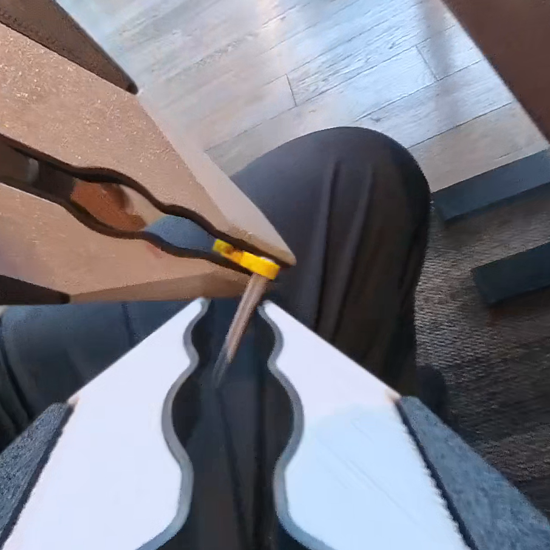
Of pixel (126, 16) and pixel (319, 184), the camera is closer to pixel (319, 184).
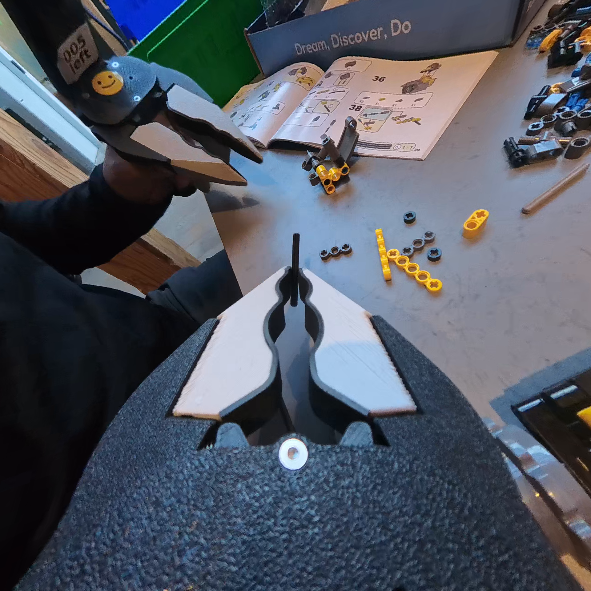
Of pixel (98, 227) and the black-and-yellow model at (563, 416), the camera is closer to the black-and-yellow model at (563, 416).
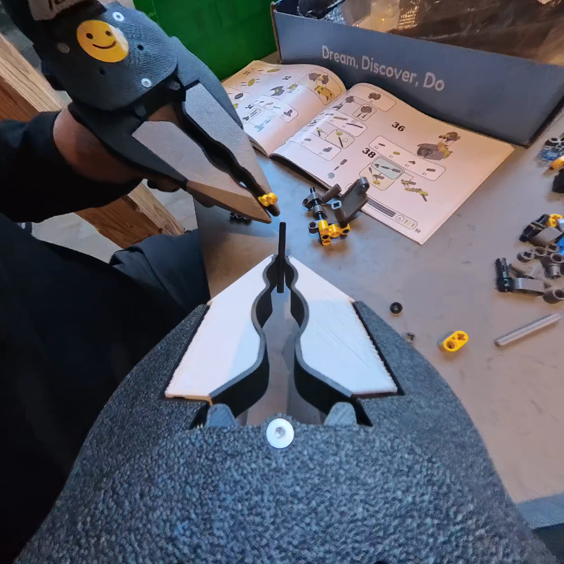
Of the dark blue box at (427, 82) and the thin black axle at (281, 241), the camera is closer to the thin black axle.
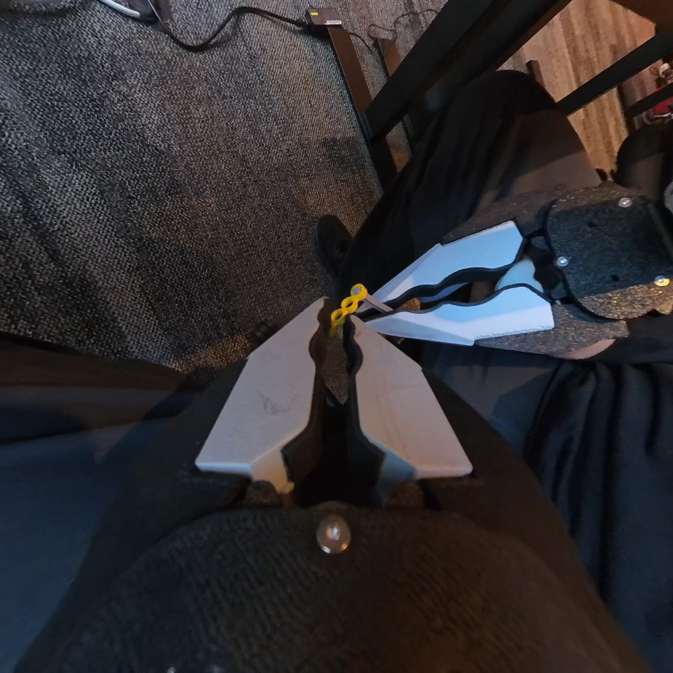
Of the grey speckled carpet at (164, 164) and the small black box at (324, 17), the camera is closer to the grey speckled carpet.
